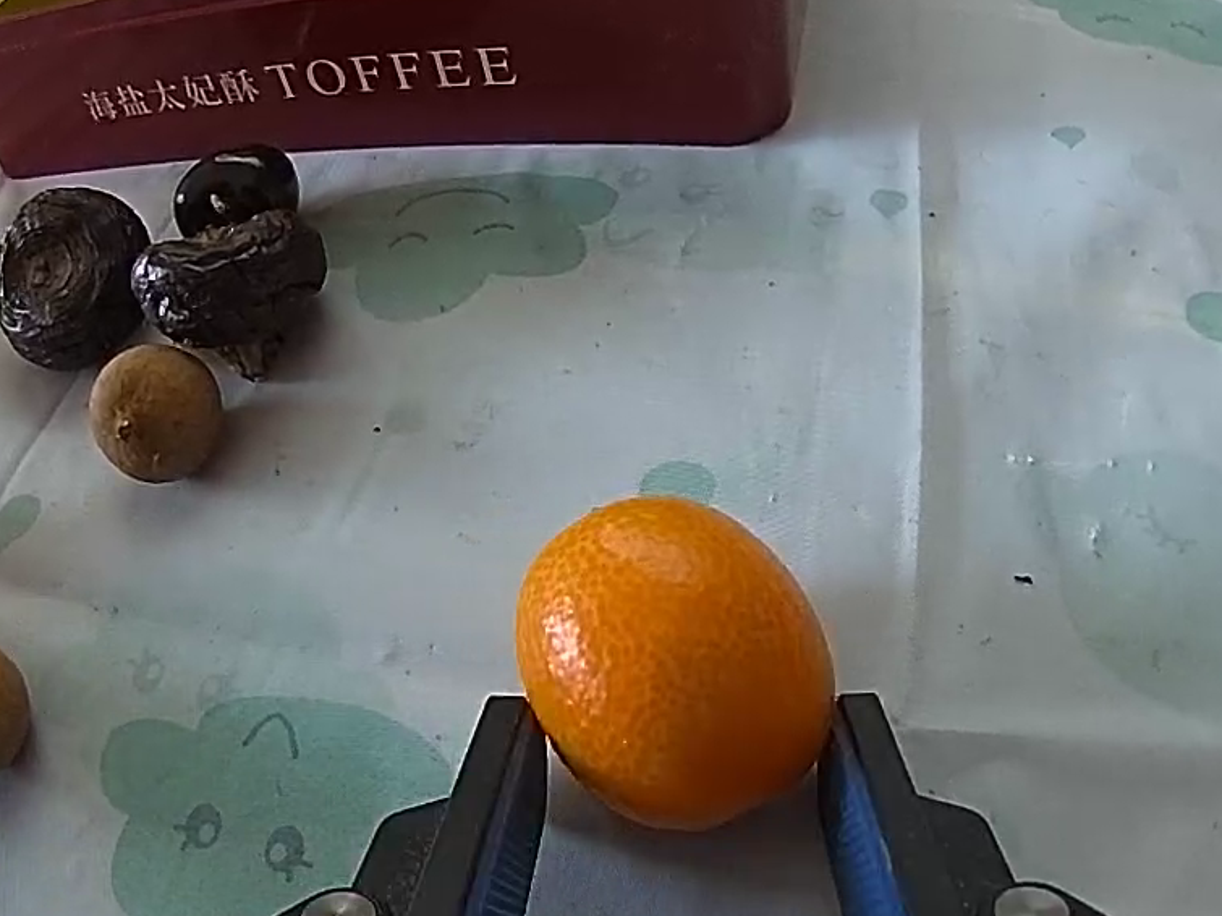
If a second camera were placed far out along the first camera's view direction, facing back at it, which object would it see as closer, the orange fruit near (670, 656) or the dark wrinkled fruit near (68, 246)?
The dark wrinkled fruit.
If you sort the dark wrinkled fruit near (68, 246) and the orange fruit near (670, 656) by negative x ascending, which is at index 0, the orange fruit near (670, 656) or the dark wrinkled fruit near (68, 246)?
The orange fruit.
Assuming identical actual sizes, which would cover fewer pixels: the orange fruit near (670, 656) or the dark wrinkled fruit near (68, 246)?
The dark wrinkled fruit.
